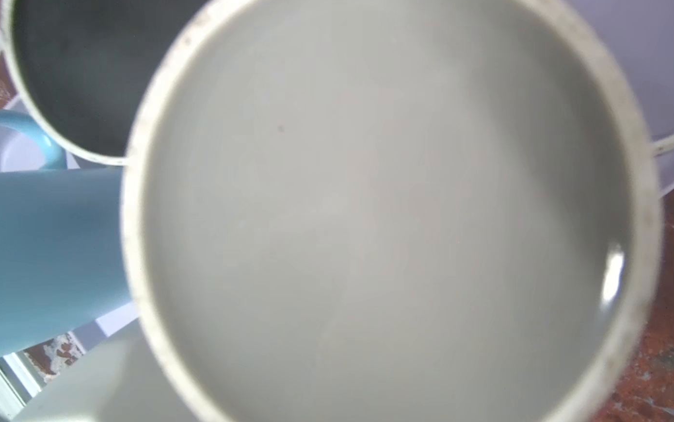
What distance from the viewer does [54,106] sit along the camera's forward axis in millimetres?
118

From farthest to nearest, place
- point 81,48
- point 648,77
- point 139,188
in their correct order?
1. point 81,48
2. point 648,77
3. point 139,188

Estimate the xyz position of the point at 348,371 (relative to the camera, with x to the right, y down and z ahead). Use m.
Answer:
(0.002, 0.026, 0.058)

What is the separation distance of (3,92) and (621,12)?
0.343m

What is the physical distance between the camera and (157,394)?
127 millimetres

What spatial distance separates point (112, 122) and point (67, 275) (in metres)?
0.085

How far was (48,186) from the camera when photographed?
0.555 feet

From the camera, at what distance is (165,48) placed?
0.111 meters

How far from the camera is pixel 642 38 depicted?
0.093 metres

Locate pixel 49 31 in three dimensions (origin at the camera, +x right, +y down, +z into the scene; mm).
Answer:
(-95, -57, 116)

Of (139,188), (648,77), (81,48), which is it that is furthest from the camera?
(81,48)

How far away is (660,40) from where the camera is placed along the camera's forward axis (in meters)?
0.092

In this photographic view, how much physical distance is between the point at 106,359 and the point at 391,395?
0.125 metres

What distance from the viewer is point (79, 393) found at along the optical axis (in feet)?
0.399

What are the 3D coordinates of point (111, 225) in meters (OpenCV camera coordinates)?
(-0.116, 0.006, 0.182)

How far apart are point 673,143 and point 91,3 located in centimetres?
19.3

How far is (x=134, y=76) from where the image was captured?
11.4cm

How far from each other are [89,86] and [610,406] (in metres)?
0.302

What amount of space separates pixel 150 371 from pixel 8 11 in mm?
125

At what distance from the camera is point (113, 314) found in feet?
0.779

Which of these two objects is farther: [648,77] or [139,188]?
[648,77]
